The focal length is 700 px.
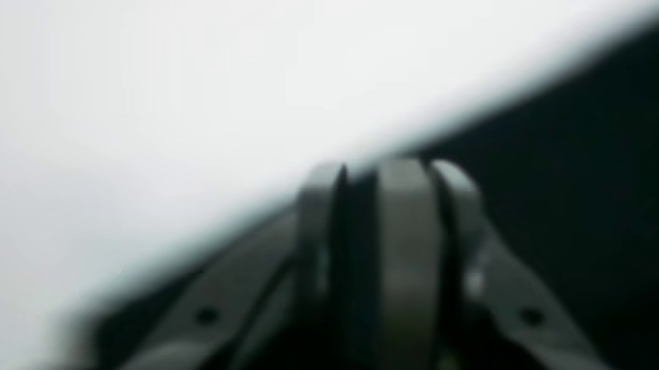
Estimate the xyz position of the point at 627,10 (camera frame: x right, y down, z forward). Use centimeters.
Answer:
(8.1, -4.7, 18.8)

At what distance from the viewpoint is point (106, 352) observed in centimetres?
23.0

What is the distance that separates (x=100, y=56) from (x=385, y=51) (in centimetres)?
11.0

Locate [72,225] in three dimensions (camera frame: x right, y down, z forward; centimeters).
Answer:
(-8.9, 1.5, 25.0)

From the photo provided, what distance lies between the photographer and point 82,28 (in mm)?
270

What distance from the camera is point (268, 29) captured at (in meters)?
0.234

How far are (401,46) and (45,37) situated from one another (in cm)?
14.4

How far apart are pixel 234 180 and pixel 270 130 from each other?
0.020m

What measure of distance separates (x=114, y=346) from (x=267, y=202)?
0.070 meters

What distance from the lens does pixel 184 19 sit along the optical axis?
0.250 meters

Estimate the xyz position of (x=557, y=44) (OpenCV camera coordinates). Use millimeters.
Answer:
(64, -39, 193)

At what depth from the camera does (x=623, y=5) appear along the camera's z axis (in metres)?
0.189

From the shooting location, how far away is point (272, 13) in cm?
23.5

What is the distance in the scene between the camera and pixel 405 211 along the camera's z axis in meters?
0.098

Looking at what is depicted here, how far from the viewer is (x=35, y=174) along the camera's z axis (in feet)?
0.863

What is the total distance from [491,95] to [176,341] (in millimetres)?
137

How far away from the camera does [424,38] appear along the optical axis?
0.211 meters

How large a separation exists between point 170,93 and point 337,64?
2.43 inches
